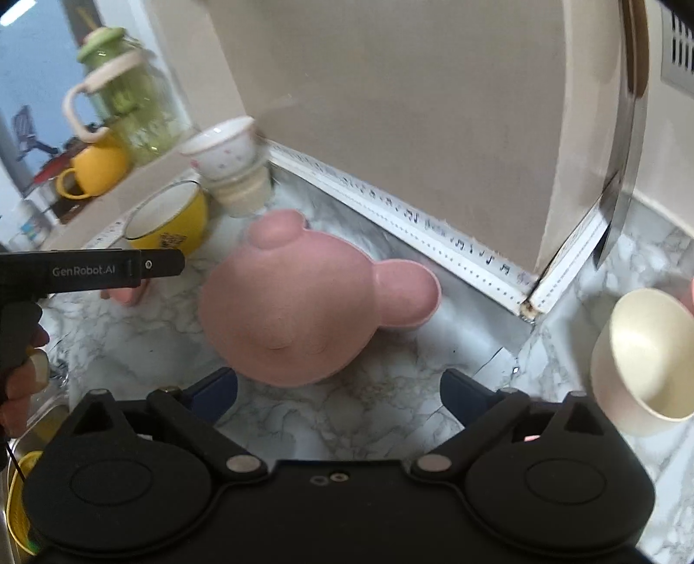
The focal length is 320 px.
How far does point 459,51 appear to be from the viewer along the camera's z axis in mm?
129

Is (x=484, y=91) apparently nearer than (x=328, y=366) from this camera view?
Yes

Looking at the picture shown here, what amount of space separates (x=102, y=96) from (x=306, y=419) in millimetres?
533

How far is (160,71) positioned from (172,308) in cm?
42.2

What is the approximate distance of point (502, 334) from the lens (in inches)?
9.01

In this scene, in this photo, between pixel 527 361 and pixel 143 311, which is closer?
pixel 527 361

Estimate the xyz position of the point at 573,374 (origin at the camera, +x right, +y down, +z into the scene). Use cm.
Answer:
(19.1, 6.4, 20.9)

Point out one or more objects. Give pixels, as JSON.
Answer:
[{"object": "cream round bowl", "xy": [646, 352]}]

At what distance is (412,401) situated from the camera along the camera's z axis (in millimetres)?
234

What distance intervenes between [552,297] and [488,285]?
0.051 meters

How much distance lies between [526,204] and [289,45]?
26.1 cm

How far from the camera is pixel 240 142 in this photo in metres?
0.375

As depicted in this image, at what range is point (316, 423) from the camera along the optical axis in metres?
0.239

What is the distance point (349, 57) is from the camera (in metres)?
0.199

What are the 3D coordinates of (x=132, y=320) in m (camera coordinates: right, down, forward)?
(-0.280, 0.034, 0.372)

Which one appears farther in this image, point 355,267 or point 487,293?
point 355,267

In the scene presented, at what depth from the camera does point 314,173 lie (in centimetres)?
37.8

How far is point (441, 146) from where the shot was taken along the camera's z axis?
0.193 m
